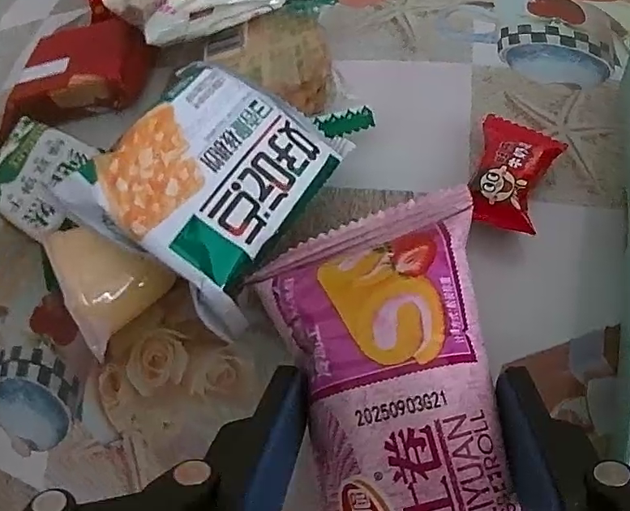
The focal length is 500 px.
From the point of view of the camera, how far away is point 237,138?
0.452 ft

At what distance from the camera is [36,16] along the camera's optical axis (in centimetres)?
27.8

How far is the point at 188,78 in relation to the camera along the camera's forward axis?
0.445 feet

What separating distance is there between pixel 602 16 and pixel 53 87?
246 millimetres

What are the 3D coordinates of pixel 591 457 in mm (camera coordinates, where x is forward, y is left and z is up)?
(73, -47, -36)

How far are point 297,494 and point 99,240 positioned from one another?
0.297 ft

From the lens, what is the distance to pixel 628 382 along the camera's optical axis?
0.101m

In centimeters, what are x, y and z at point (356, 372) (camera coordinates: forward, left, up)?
(10.4, -0.8, -2.5)

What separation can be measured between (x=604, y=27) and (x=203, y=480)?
8.72 inches

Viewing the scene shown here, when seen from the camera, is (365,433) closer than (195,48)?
Yes

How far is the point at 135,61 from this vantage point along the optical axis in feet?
0.652

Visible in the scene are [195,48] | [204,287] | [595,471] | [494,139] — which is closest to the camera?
[595,471]

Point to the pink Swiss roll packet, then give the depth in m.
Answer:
(404,397), 0.099 m

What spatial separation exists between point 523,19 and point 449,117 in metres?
0.068

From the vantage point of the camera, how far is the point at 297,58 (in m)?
0.168

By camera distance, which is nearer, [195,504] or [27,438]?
[195,504]

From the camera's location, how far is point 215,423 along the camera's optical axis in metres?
0.142

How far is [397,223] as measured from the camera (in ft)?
0.393
